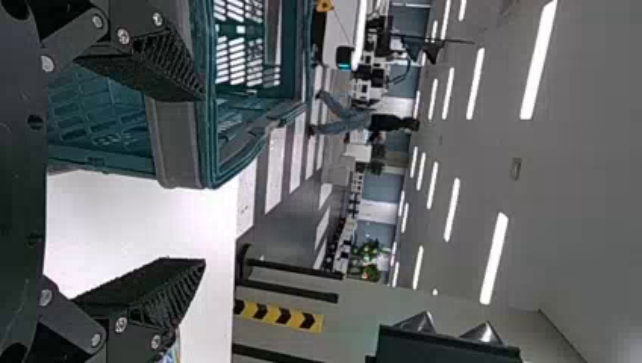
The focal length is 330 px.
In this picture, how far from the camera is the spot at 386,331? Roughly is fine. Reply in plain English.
The spot at 386,331 is at a depth of 174 centimetres.
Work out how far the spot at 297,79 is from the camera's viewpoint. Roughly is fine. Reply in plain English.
Along the camera's viewing axis, the spot at 297,79 is 47 centimetres out.
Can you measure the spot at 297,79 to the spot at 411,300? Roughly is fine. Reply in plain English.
Measured in 3D, the distance from the spot at 297,79 to the spot at 411,300 is 289 centimetres.
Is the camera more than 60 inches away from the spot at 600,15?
yes
